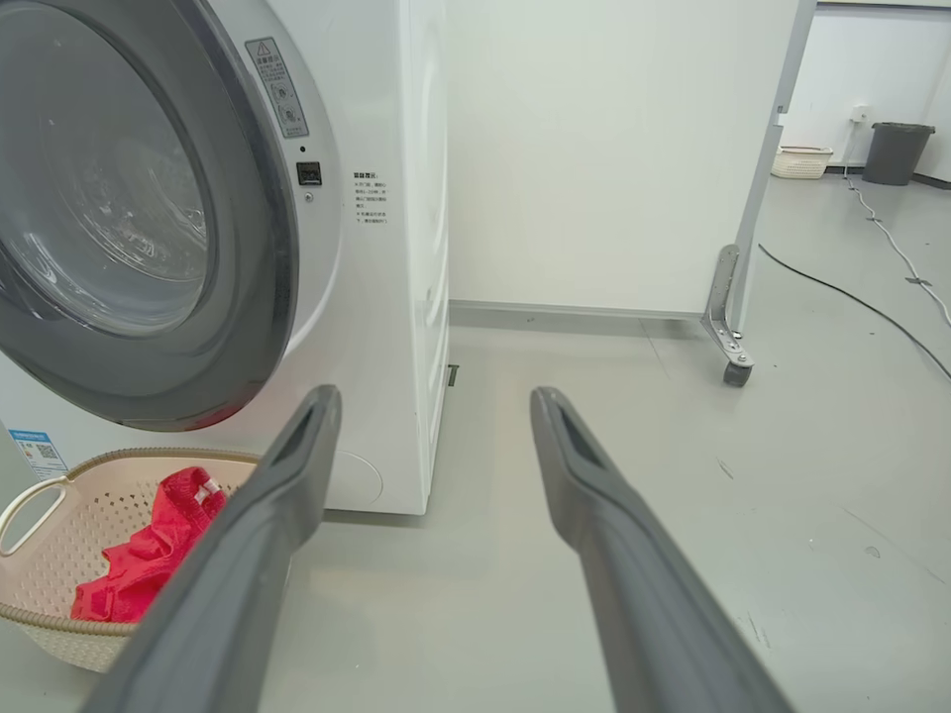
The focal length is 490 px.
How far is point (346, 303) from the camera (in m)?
0.476
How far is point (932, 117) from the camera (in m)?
2.415
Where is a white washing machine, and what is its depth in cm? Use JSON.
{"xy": [127, 254], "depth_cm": 52.4}
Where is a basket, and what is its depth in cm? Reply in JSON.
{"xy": [31, 575], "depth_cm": 48.8}
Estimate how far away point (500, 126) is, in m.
0.888
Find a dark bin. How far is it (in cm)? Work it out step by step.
Position in the image: (898, 145)
Edge pixels: (871, 147), (919, 158)
Apparent size = √((919 − 871)² + (158 − 147)²) = 49 px
Physical size ≈ 24.3 cm
Distance = focal length × physical size / apparent size = 490 × 24.3 / 49 = 243.0 cm
